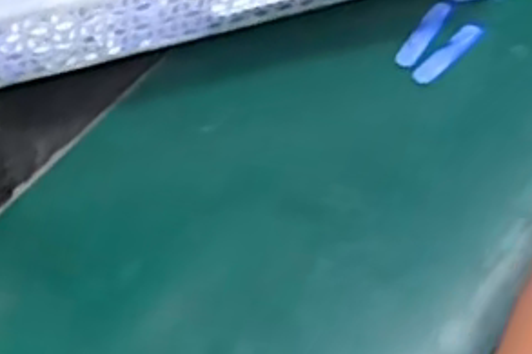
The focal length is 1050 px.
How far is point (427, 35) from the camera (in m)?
0.561
